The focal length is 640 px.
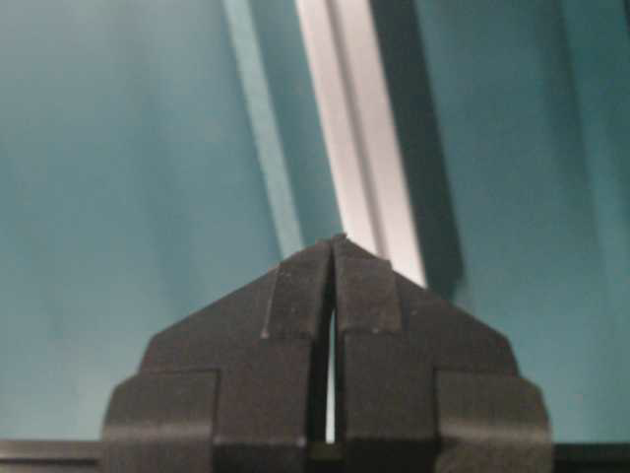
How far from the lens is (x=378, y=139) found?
12.57 inches

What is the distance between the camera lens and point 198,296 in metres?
0.350

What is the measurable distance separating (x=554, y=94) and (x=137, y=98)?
8.40 inches

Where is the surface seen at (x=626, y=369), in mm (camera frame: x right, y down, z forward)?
(160, 62, 324)

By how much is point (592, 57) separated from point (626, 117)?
0.110 feet

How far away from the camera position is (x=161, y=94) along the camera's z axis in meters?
0.338

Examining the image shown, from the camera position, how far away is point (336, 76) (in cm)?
31.9

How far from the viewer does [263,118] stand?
1.096 ft

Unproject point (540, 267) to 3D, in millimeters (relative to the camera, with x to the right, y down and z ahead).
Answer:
(116, 11, 324)

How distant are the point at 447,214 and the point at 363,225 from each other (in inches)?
1.73

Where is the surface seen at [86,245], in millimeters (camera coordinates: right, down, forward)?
(-124, 0, 353)

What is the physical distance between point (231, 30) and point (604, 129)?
0.193 meters

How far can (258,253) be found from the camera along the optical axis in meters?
0.344

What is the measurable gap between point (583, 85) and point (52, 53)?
0.898ft

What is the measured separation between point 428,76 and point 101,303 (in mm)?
214

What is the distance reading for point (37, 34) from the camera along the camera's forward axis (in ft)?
1.120

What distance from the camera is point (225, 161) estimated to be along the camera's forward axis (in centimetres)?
34.0

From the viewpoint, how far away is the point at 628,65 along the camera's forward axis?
0.306 metres
